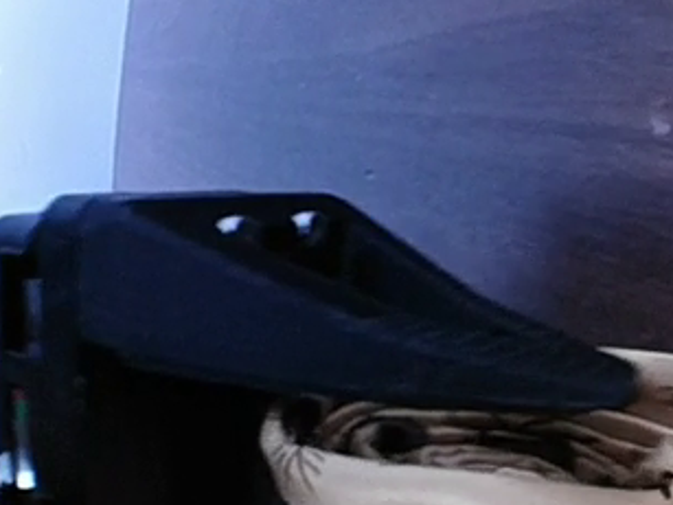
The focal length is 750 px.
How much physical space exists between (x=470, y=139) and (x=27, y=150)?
65.5 centimetres

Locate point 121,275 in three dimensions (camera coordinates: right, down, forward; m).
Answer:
(-0.030, 0.003, 0.103)

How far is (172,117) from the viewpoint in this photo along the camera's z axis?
44.7 centimetres

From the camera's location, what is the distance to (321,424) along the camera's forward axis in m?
0.105

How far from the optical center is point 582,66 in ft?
0.417

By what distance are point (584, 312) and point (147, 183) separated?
433mm

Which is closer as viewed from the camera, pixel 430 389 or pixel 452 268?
pixel 430 389

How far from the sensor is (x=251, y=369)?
99 mm

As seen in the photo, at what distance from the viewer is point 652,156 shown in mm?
112

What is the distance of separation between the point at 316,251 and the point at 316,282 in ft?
0.100

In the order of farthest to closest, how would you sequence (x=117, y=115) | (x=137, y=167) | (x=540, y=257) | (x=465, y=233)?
(x=117, y=115) → (x=137, y=167) → (x=465, y=233) → (x=540, y=257)

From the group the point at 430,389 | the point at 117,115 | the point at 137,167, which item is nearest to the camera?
the point at 430,389

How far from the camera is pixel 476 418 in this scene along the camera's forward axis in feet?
0.339

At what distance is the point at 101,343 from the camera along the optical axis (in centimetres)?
10.5

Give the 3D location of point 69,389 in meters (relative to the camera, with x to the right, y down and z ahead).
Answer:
(-0.041, 0.020, 0.108)

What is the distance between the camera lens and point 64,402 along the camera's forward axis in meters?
0.108

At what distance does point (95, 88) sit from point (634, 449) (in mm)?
708

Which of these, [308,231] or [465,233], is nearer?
[308,231]

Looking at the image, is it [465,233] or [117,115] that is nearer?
[465,233]

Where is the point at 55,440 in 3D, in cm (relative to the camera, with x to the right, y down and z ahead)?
(-4.5, 2.9, 11.0)

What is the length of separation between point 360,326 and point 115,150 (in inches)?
25.22

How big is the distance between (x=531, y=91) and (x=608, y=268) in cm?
4.1

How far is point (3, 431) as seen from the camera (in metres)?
0.118
